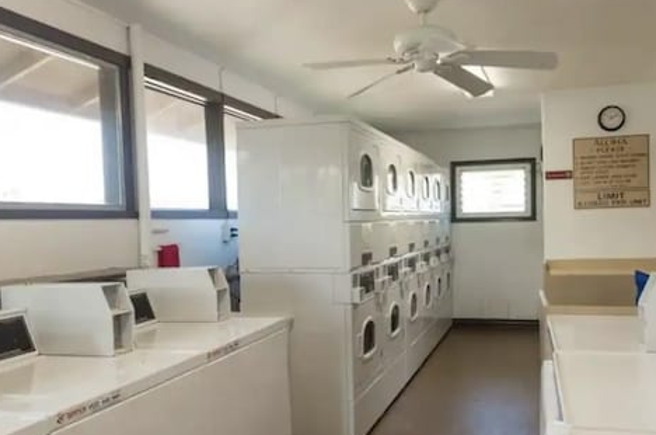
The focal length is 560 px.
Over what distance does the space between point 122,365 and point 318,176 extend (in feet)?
5.80

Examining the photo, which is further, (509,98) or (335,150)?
(509,98)

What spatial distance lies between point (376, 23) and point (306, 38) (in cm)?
131

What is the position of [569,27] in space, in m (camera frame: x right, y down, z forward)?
(1.02, -0.80, 2.34)

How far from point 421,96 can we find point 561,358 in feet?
7.87

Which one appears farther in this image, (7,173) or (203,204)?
(203,204)

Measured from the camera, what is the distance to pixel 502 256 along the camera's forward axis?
22.0ft

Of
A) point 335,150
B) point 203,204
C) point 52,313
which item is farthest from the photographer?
point 203,204

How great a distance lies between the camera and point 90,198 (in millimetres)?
3085

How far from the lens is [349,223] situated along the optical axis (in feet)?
10.9

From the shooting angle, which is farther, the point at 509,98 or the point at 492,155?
the point at 492,155

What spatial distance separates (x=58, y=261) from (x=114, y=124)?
87 cm

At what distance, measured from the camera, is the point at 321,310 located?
3.38 metres

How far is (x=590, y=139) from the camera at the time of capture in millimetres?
4564

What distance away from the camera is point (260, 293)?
3.48m

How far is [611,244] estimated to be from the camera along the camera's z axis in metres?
4.49

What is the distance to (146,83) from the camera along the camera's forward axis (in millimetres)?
3489

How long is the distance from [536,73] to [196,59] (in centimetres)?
228

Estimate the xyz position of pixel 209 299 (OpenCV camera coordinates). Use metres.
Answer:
(-0.53, 0.37, 2.58)

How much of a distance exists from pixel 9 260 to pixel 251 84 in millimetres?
2272

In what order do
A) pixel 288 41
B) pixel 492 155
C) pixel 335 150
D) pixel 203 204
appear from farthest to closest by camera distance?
pixel 492 155, pixel 203 204, pixel 335 150, pixel 288 41

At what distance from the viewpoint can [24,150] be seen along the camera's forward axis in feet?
9.04
